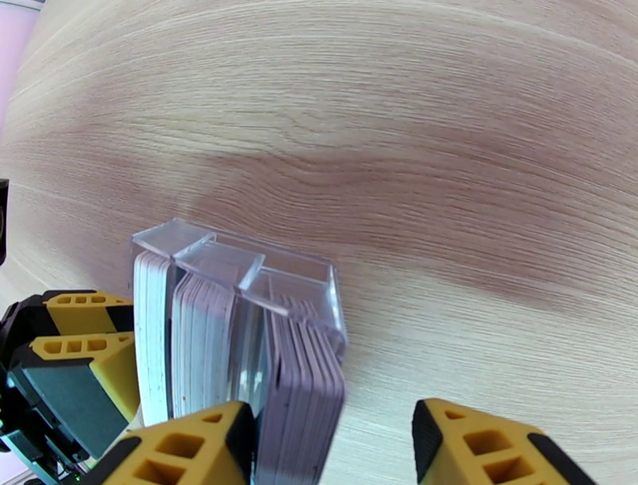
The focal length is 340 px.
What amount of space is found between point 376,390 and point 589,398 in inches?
4.47

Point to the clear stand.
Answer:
(239,267)

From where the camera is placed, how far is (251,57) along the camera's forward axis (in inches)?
5.64

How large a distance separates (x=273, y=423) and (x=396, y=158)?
106 millimetres

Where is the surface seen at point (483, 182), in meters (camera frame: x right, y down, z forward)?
(0.061, -0.027, 0.121)

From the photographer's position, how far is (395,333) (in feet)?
0.456

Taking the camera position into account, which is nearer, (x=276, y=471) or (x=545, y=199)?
(x=276, y=471)

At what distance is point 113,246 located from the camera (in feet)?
0.614

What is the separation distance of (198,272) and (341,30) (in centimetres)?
12.1

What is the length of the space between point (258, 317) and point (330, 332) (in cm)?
2.2

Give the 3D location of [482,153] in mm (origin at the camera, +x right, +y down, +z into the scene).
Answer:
(61, -38, 120)

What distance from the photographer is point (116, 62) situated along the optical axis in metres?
0.174

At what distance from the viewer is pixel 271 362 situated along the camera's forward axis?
73mm

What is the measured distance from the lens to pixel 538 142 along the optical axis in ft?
0.365

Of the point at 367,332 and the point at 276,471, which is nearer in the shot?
the point at 276,471

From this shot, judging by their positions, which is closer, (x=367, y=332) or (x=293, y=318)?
(x=293, y=318)

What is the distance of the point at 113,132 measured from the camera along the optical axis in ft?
0.585

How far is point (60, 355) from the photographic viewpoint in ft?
0.317
